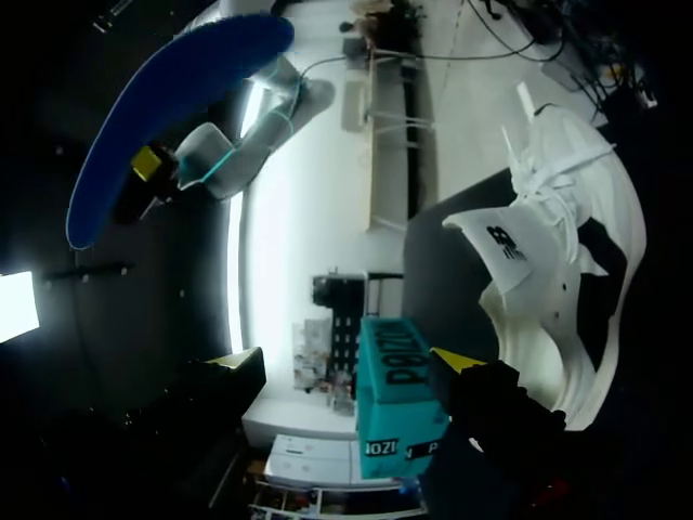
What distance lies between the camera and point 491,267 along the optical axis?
0.087 meters

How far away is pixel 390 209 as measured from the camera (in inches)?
122.13

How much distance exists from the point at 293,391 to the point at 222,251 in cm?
245.5

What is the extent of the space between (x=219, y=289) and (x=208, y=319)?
0.529m

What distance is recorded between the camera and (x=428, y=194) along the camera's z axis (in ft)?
8.608

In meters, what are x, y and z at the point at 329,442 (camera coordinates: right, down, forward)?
(-0.258, 2.572, 2.599)

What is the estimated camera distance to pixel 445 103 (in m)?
1.851

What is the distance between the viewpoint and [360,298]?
2.774m

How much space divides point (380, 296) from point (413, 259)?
2.478m

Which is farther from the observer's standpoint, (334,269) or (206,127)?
(334,269)

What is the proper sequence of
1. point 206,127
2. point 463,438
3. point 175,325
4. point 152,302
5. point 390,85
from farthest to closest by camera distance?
point 390,85 → point 175,325 → point 152,302 → point 206,127 → point 463,438

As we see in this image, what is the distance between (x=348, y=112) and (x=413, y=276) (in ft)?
10.588

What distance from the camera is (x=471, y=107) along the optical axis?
138.5 centimetres

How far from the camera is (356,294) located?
109.18 inches

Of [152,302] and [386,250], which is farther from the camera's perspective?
[386,250]

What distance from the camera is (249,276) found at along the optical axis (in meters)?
3.123

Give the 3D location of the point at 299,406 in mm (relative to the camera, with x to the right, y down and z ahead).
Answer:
(-802, 2355, 3247)

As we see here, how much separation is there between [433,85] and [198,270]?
13.282ft

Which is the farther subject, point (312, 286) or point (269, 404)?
point (269, 404)

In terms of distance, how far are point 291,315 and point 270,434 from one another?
2029 mm

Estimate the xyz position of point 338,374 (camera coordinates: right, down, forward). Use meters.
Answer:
(-0.131, 1.568, 3.050)

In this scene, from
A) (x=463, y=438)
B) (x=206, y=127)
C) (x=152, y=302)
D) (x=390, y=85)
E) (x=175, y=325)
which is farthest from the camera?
(x=390, y=85)

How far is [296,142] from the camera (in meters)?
2.967
